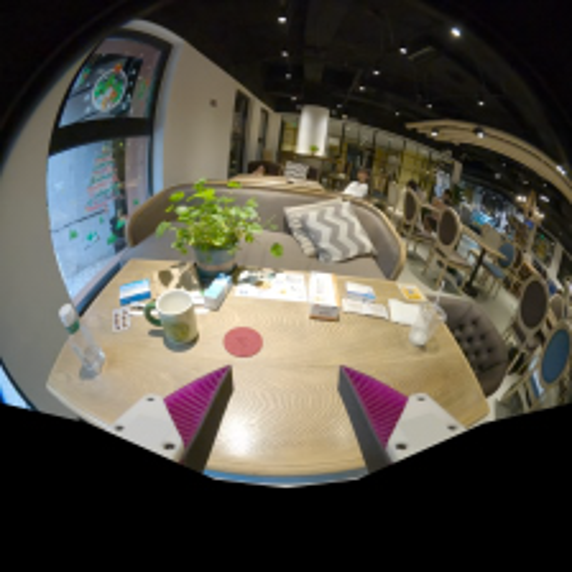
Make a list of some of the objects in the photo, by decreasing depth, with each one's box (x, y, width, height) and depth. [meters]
- gray chevron pillow: [283, 161, 26, 18], 3.521 m
- round back chair: [403, 189, 18, 38], 2.522 m
- round back chair: [437, 207, 25, 48], 1.939 m
- gray chevron pillow: [301, 202, 74, 61], 1.348 m
- gray sofa: [123, 181, 283, 100], 1.230 m
- white paper sheet: [388, 299, 31, 25], 0.634 m
- small cardboard box: [309, 273, 31, 49], 0.604 m
- green potted plant: [156, 179, 110, 99], 0.553 m
- red round coaster: [225, 327, 38, 31], 0.481 m
- clear plastic cup: [409, 301, 38, 46], 0.473 m
- white mug: [146, 289, 53, 56], 0.405 m

